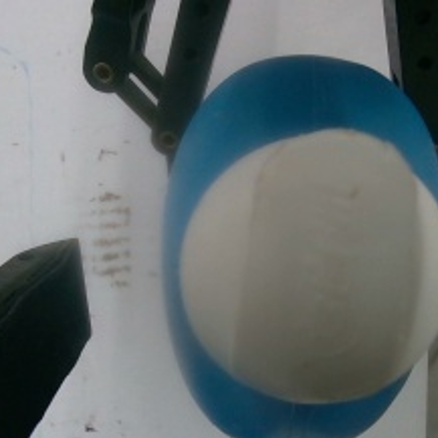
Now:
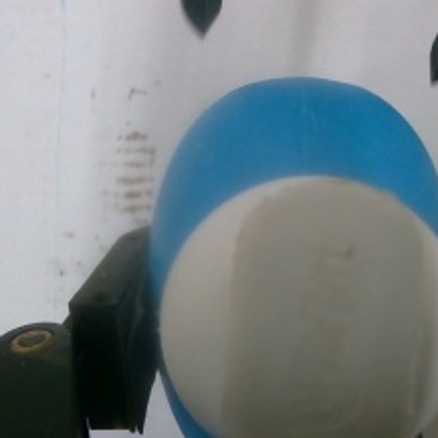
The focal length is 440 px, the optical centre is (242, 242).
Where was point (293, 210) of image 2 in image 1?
moved
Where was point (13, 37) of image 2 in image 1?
out of view
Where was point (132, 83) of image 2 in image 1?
[101, 144]
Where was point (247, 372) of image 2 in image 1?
moved
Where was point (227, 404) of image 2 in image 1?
moved
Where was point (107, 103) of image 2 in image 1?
[78, 166]
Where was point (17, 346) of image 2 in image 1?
on the gripper
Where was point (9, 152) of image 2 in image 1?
out of view
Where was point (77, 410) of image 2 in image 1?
on the gripper
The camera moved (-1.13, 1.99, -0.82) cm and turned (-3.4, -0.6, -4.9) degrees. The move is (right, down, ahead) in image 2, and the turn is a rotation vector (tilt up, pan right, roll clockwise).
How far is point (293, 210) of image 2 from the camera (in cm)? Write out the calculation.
Same point in image 1: it moved, so can't triangulate
Depth ~ 6.4 cm
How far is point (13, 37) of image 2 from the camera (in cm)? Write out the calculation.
Same point in image 1: out of view, so can't triangulate
Depth ~ 34.2 cm
